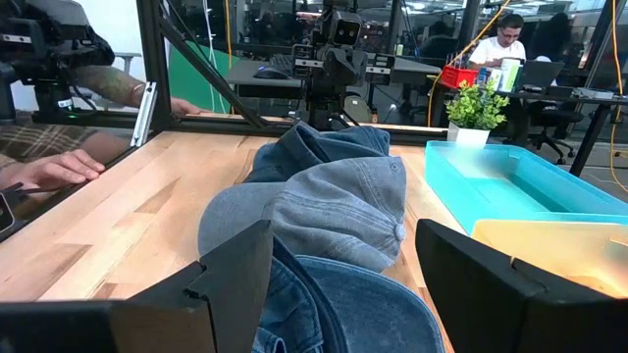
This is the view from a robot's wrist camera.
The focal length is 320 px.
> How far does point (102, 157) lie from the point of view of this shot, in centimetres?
57.2 cm
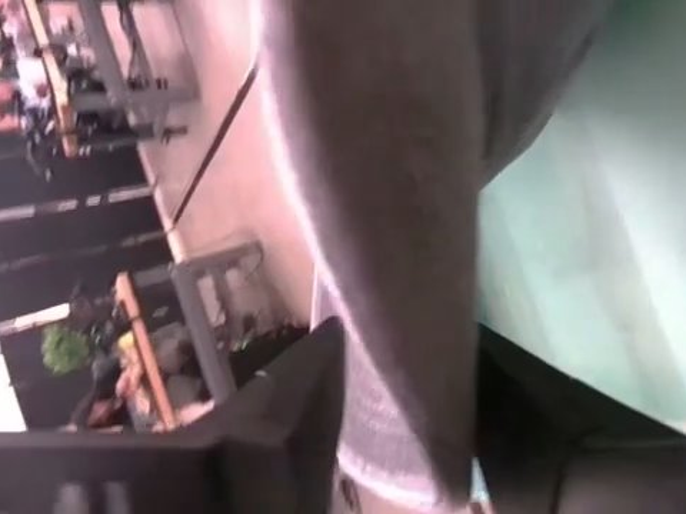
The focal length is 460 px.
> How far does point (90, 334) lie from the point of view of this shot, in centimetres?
262.6 cm
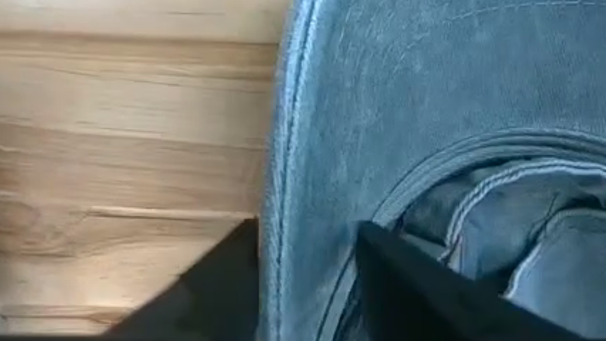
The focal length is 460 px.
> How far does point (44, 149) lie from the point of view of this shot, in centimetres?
13.0 cm
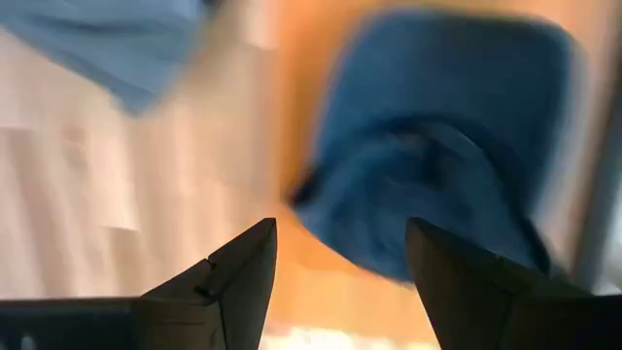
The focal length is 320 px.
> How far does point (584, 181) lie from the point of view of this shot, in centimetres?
24.9 cm
